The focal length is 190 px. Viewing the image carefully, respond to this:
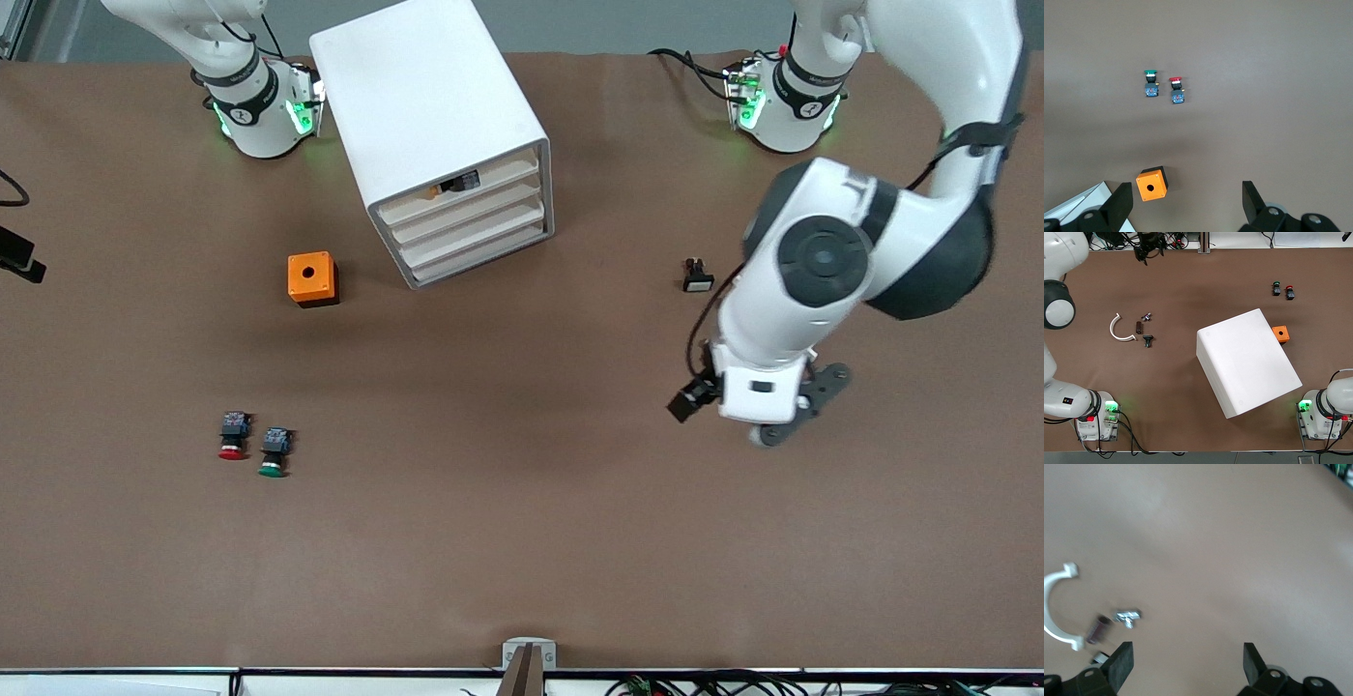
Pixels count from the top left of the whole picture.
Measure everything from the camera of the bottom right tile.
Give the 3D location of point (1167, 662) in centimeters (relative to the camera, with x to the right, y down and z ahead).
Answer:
(-7.9, 19.4, 45.1)

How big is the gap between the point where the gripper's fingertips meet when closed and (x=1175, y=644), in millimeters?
297

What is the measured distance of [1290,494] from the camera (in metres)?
0.388

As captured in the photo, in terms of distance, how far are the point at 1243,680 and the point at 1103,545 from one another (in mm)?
457

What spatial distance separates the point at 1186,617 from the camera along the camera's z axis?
0.434m

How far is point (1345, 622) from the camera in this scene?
42.4 cm

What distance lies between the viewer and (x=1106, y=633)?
0.445 metres

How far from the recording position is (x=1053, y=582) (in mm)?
429

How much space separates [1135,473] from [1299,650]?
1.778ft

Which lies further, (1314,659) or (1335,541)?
(1314,659)

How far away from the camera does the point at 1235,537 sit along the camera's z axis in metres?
0.405

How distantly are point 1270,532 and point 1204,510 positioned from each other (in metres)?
0.148

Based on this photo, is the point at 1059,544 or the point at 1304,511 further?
the point at 1059,544

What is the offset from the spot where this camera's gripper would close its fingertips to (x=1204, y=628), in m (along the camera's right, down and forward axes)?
(0.021, 0.046, 0.272)

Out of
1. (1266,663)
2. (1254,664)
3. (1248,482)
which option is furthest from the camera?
(1266,663)

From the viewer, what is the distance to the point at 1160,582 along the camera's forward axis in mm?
424

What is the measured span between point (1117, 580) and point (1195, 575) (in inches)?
7.11

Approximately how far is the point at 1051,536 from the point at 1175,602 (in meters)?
0.315

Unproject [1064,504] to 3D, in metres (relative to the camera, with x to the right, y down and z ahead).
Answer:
(-0.297, -0.169, 0.406)

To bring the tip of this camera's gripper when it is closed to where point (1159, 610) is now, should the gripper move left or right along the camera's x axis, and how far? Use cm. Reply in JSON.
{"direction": "left", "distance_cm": 8.3}

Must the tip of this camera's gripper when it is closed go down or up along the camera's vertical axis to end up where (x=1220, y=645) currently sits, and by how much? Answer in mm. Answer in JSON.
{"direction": "down", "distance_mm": 87}

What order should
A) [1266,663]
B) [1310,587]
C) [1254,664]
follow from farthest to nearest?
[1266,663] → [1310,587] → [1254,664]

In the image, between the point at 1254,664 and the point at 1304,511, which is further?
the point at 1304,511

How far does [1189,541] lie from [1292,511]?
226 millimetres

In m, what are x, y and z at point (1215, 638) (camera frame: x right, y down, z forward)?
(0.035, 0.130, 0.439)

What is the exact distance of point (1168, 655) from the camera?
1.472 feet

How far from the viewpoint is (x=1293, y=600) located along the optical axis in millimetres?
421
